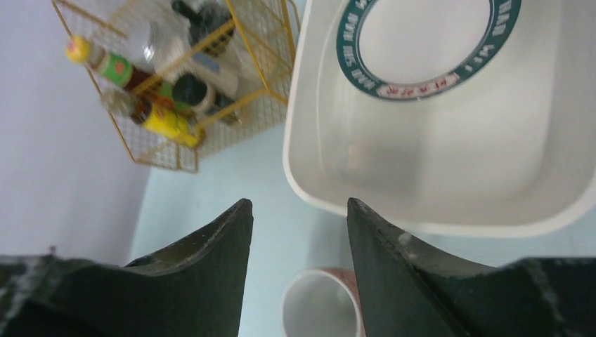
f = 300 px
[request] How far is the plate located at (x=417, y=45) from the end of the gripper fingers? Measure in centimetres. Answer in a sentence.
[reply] From the fingertips, the distance to the plate located at (x=417, y=45) comes to 30 centimetres.
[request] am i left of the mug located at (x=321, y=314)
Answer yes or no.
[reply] Yes
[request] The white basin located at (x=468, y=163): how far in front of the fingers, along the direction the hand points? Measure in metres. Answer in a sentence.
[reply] The forward offset of the white basin located at (x=468, y=163) from the gripper's fingertips along the tool axis is 0.12 metres.
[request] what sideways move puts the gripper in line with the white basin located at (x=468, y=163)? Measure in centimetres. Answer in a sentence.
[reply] The off-center distance of the white basin located at (x=468, y=163) from the gripper centerline is 17 centimetres to the right.
